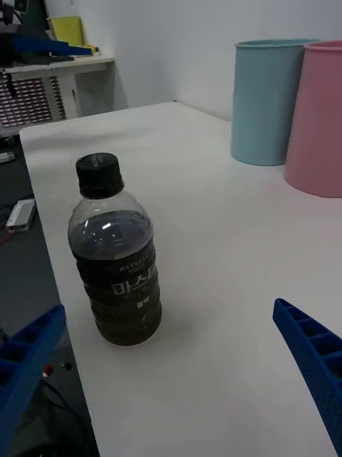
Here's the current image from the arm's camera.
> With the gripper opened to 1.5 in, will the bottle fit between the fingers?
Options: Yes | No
No
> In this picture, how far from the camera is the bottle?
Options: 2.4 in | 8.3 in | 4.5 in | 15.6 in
8.3 in
